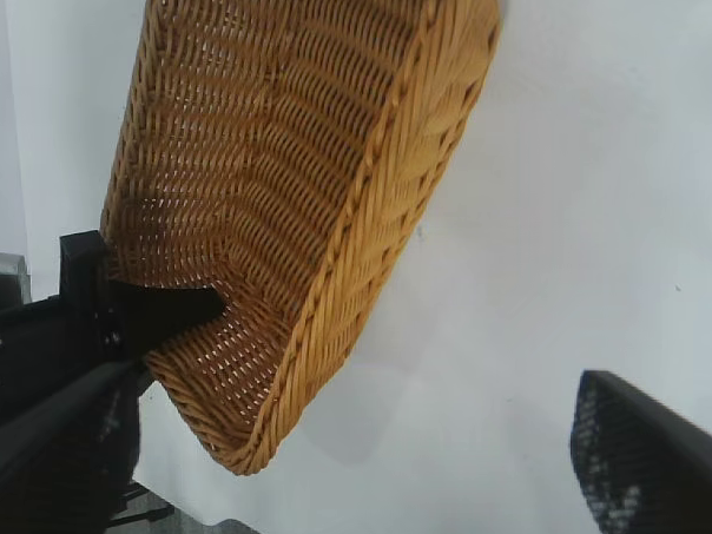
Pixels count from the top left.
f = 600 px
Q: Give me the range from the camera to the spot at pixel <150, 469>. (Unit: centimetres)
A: ~53.4 centimetres
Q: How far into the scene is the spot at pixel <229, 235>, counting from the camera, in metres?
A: ~0.382 metres
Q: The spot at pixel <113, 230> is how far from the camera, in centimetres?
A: ~33.3 centimetres
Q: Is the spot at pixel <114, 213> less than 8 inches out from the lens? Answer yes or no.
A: no
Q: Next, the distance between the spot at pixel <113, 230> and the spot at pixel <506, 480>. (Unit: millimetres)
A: ~241 millimetres
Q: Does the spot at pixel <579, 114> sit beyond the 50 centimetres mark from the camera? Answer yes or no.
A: no
